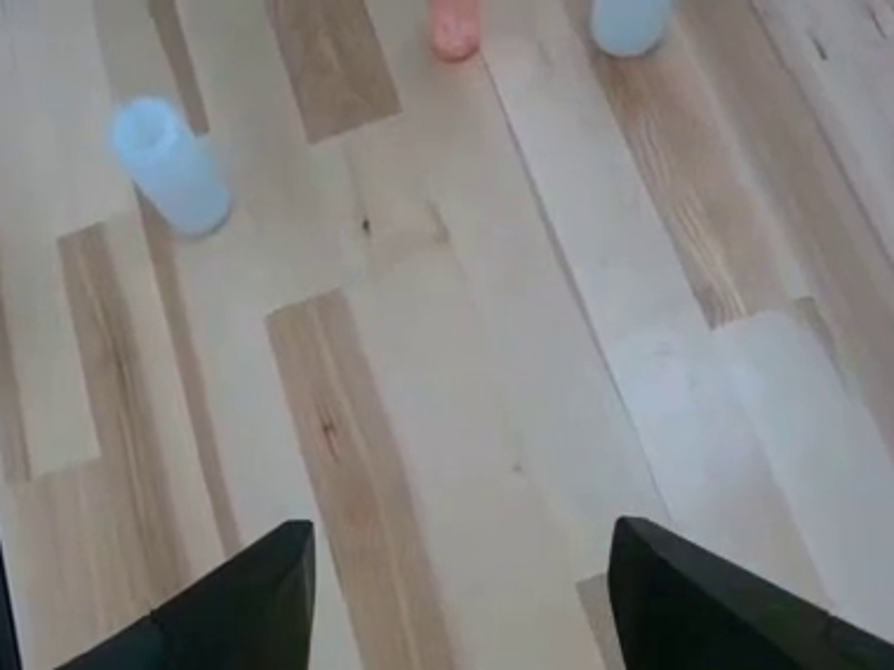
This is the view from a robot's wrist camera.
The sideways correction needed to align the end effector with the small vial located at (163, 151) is 0.101 m left.
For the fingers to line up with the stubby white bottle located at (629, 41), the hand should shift 0.094 m right.
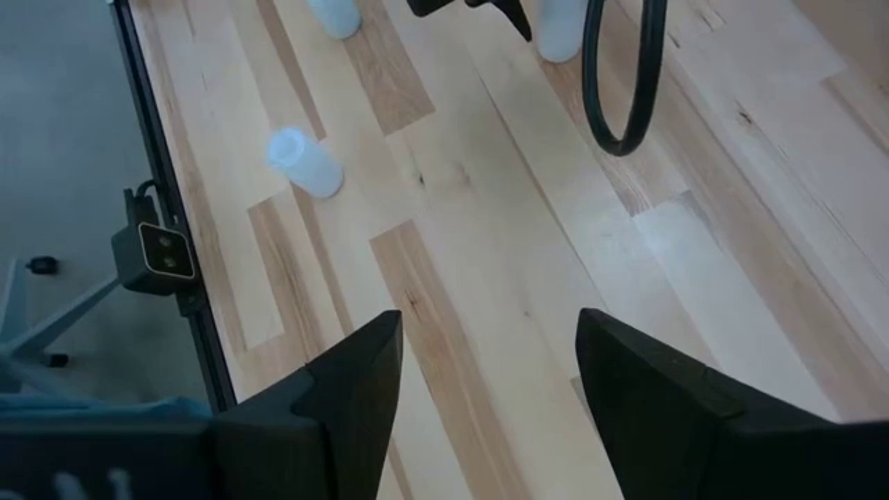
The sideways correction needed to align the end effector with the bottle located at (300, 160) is 0.113 m left.
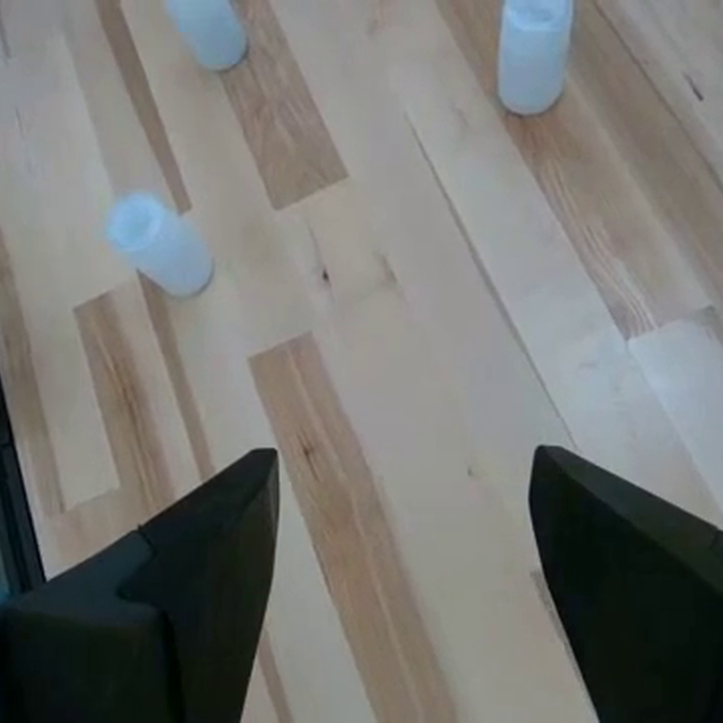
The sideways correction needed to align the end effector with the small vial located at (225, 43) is 0.082 m left.
